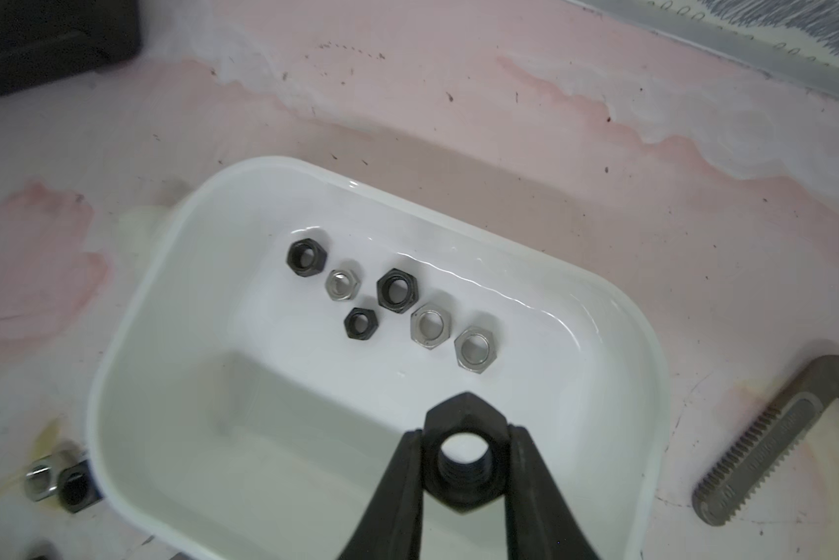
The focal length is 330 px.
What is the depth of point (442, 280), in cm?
21.5
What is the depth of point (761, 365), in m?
0.203
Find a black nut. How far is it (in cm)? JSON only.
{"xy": [470, 484], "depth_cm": 8.8}
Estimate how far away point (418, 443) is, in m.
0.087
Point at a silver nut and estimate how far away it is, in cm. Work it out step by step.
Pixel: (476, 357)
Edges: (456, 353), (495, 346)
Apparent size = sqrt((495 - 456)**2 + (353 - 346)**2) = 40 px
Actual size ~ 2.4 cm
Distance = focal length * actual size / apparent size = 330 * 2.4 / 40 = 19.8 cm
